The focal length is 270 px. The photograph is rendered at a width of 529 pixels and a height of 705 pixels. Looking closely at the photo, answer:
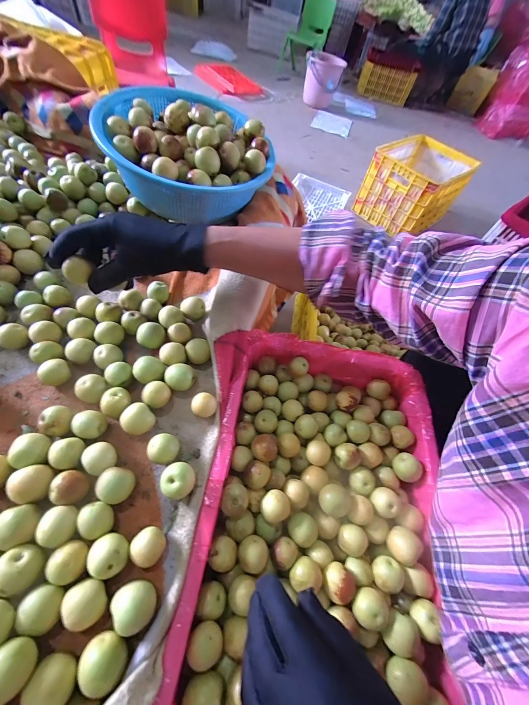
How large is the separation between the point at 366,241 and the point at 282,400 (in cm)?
23.9

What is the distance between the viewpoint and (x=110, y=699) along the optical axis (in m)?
0.194

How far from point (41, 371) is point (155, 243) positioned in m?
0.196

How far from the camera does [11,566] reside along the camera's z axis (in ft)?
0.728

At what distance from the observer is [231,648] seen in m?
0.251

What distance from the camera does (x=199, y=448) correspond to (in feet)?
1.047

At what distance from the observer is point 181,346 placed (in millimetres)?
363

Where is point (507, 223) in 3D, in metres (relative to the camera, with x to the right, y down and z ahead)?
(0.979, -0.523, 1.105)

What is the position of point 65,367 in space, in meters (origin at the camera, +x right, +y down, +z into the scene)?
(-0.236, 0.018, 0.326)

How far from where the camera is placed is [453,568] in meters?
0.223

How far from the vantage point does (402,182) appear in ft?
3.975

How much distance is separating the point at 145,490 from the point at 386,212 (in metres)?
1.504

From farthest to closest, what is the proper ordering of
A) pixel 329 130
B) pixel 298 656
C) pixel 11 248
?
pixel 329 130
pixel 11 248
pixel 298 656

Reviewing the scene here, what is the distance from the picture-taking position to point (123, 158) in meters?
0.361

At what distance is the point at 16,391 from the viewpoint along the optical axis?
0.325 meters

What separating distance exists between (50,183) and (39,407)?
0.396 meters

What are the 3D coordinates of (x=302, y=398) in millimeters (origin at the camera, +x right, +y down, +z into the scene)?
(61, 74, 434)

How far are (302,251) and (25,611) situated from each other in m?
0.392

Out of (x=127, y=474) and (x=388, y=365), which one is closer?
(x=127, y=474)

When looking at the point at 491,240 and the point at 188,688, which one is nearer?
the point at 188,688

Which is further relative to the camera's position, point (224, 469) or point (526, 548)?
point (224, 469)

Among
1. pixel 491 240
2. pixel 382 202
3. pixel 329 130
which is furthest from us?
pixel 329 130

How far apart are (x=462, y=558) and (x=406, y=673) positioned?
14.2 cm
